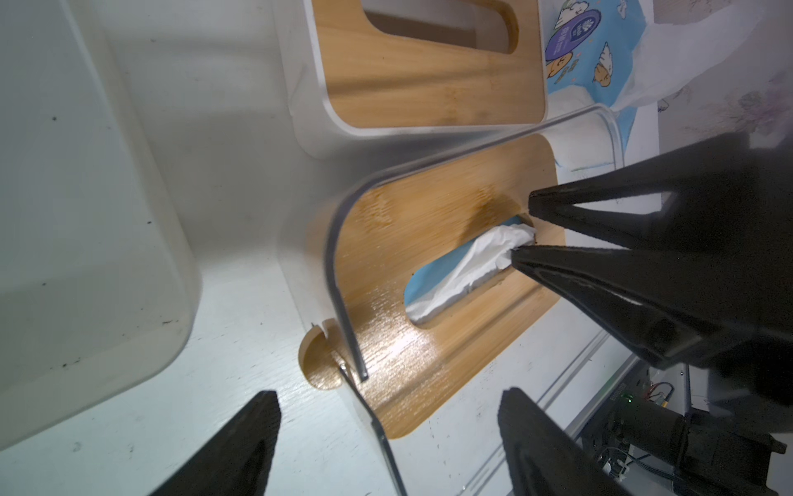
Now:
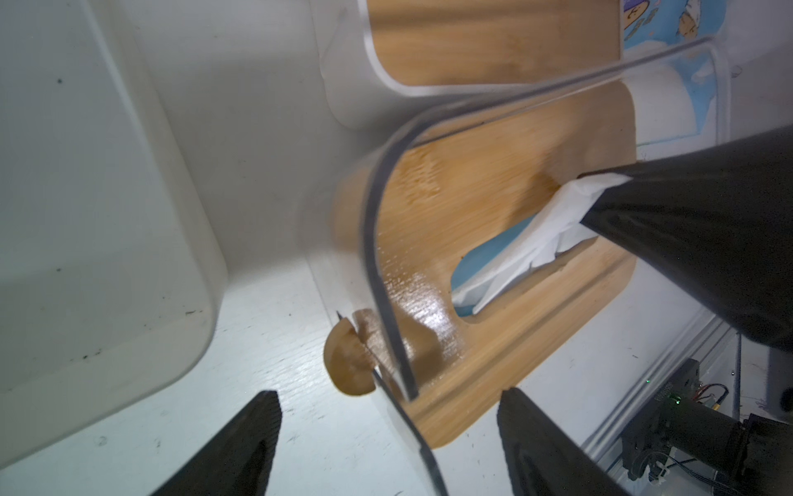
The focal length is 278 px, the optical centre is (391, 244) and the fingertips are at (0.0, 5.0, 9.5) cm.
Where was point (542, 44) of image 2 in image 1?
[475, 95]
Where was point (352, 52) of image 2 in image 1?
[315, 107]
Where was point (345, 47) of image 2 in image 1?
[307, 98]
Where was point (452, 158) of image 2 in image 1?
[401, 196]
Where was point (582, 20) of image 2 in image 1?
[510, 80]
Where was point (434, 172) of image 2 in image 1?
[387, 208]
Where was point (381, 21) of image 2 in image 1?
[337, 89]
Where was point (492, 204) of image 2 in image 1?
[437, 231]
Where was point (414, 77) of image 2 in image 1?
[367, 122]
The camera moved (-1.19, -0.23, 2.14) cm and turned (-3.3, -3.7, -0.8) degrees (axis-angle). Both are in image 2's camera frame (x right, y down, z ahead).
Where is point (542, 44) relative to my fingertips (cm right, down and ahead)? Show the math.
Match in image 1: (475, 95)
Lens distortion: small
With the camera's turn undone = (475, 95) rotated by (3.3, 3.7, 0.8) degrees = (501, 71)
Parallax in x = 501 − 542 = -41 px
Pixels from centre = 501 − 391 = 110 px
Depth = (focal length × move right − pixels from centre × move ahead) ÷ parallax = (278 × (-1.19) − 110 × 2.14) ÷ (-41) = (-330.82 − 235.4) ÷ (-41) = -566.22 ÷ (-41) = 13.8 cm
Right of the camera ≈ 7.5 cm
Down from the camera ≈ -9.3 cm
Offset = (right, down, depth) − fingertips = (7.5, -9.3, 13.8) − (0.0, 5.0, 9.5) = (7.5, -14.3, 4.3) cm
Would closing now pinch that exact spot? no
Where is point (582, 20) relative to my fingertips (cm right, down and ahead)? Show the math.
Match in image 1: (510, 80)
Lens distortion: small
With the camera's turn undone = (510, 80) rotated by (3.3, 3.7, 0.8) degrees = (539, 54)
Parallax in x = 539 − 582 = -43 px
Pixels from centre = 539 − 391 = 148 px
Depth = (focal length × move right − pixels from centre × move ahead) ÷ parallax = (278 × (-1.19) − 148 × 2.14) ÷ (-43) = (-330.82 − 316.72) ÷ (-43) = -647.54 ÷ (-43) = 15.1 cm
Right of the camera ≈ 10.4 cm
Down from the camera ≈ -11.4 cm
Offset = (right, down, depth) − fingertips = (10.4, -11.4, 15.1) − (0.0, 5.0, 9.5) = (10.4, -16.4, 5.6) cm
Would closing now pinch that exact spot? no
